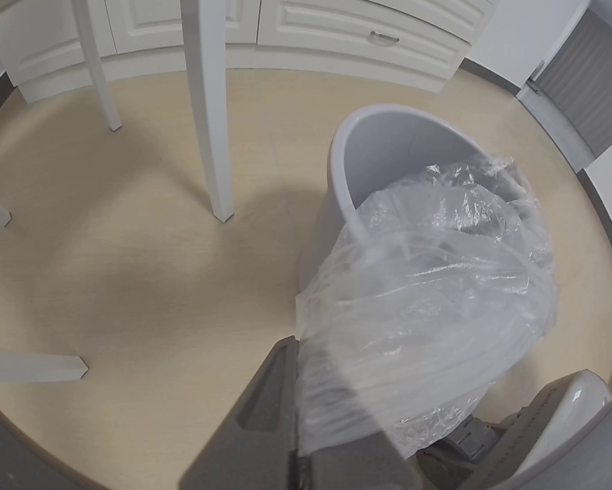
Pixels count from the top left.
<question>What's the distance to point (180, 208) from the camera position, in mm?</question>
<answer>359 mm</answer>
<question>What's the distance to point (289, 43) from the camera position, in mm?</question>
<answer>522 mm</answer>
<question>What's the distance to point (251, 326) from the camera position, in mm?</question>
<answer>315 mm</answer>
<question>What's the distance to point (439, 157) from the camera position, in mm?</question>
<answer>235 mm</answer>
